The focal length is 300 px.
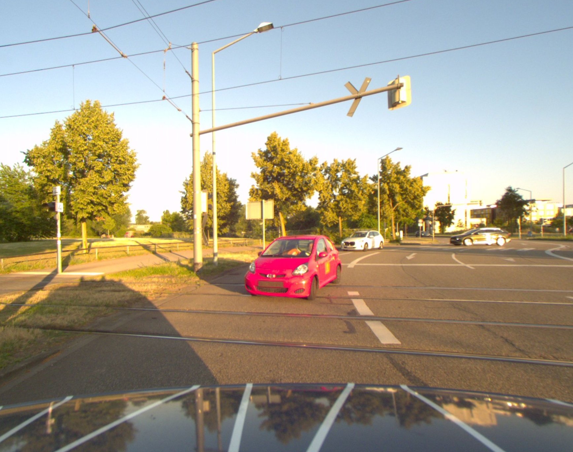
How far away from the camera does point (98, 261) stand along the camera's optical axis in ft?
50.6

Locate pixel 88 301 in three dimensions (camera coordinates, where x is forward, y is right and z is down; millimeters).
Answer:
(7115, -5137, 1940)

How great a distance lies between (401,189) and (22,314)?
120ft

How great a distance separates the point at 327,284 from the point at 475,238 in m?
27.2

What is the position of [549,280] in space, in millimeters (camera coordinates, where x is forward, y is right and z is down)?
(9788, 7562, 1628)

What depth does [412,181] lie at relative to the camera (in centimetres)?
3701

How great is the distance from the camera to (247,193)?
83.4ft

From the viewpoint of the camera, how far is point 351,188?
1209 inches

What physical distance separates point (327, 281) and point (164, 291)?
4606 mm

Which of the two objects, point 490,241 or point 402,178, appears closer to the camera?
point 490,241

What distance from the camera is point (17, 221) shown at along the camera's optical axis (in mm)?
32264

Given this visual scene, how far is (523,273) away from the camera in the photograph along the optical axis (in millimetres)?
11481

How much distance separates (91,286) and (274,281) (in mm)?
6874

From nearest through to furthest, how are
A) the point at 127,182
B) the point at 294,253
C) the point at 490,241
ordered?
the point at 294,253 < the point at 127,182 < the point at 490,241

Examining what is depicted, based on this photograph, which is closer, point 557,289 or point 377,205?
point 557,289

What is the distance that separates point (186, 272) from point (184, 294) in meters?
3.88

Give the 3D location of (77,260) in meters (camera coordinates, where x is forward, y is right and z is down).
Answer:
(14.41, -10.96, 1.78)

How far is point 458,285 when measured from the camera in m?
9.14

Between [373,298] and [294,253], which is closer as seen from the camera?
[373,298]

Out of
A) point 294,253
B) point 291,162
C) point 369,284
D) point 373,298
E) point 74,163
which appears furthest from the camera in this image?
point 291,162

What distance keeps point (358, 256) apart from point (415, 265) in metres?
5.49

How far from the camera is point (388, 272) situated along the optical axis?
39.6 feet

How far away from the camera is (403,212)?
39.3 meters
